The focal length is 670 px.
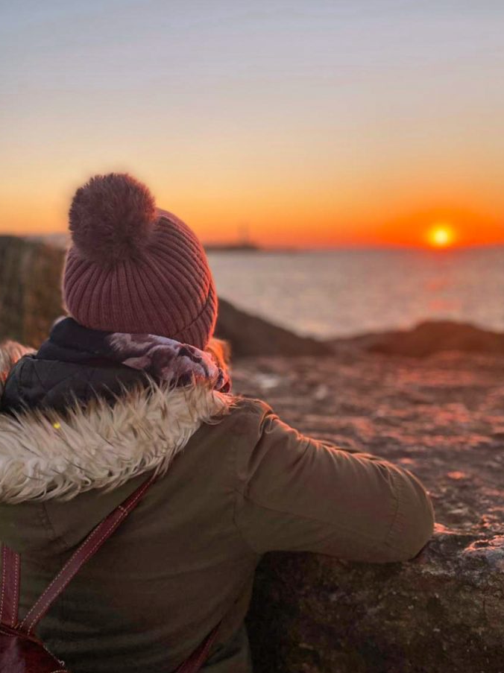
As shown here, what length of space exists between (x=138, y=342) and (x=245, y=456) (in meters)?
0.41

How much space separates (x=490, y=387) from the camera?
5039mm

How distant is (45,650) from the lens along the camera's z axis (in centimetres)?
155

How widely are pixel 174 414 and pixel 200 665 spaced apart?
2.54ft

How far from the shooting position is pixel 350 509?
6.00ft

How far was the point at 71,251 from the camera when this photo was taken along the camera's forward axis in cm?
195

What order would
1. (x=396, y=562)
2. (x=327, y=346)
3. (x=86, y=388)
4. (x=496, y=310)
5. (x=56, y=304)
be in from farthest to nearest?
(x=496, y=310), (x=327, y=346), (x=56, y=304), (x=396, y=562), (x=86, y=388)

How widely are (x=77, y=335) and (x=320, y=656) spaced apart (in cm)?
129

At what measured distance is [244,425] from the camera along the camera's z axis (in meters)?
1.76

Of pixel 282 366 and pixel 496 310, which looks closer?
pixel 282 366

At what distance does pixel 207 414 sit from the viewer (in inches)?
68.4

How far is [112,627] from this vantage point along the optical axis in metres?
1.86

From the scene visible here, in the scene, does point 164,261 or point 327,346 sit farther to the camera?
point 327,346

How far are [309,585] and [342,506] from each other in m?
0.52

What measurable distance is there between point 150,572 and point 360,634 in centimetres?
72

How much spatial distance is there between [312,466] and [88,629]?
0.77 meters

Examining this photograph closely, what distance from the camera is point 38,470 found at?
5.41 feet

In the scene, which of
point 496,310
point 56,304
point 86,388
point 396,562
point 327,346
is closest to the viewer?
point 86,388

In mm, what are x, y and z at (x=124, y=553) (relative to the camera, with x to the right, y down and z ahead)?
(-336, 574, 1785)

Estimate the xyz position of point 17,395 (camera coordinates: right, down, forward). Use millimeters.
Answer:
(-608, 153, 1749)

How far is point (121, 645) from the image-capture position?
6.10 feet

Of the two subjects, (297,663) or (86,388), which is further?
(297,663)

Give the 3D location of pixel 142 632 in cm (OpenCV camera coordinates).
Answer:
(-30, 82, 187)
